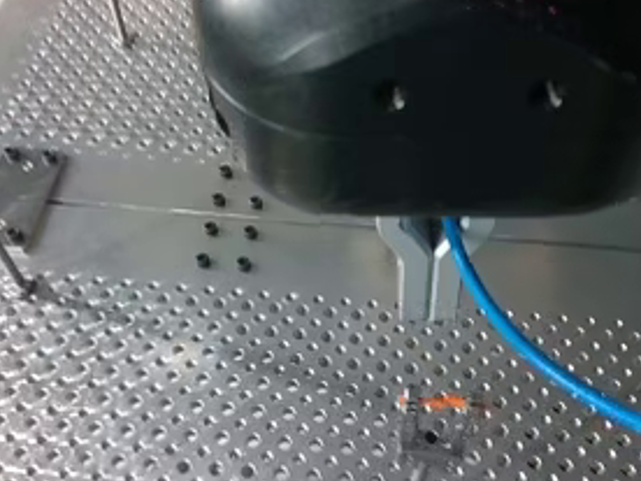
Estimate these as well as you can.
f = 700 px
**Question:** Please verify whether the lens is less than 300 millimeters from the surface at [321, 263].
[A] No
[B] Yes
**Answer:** [A]

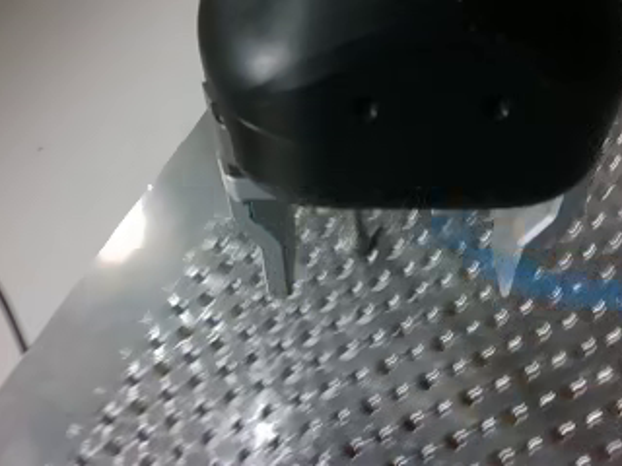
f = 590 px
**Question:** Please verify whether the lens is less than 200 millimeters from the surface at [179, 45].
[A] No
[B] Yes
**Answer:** [A]

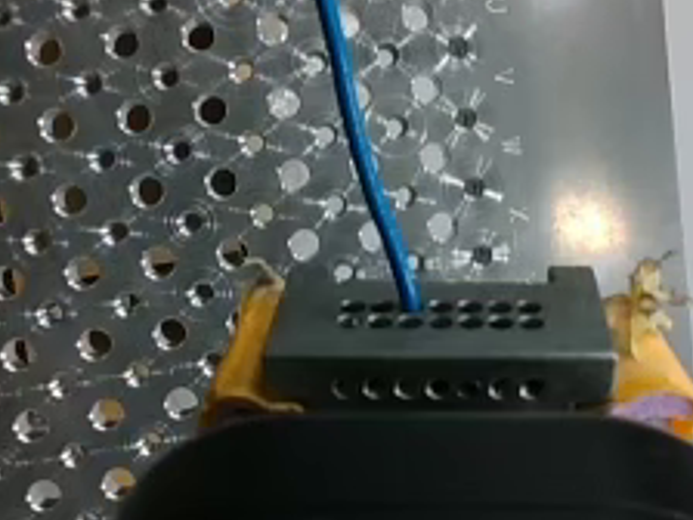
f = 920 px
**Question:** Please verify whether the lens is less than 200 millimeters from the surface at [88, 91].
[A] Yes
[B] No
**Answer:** [B]

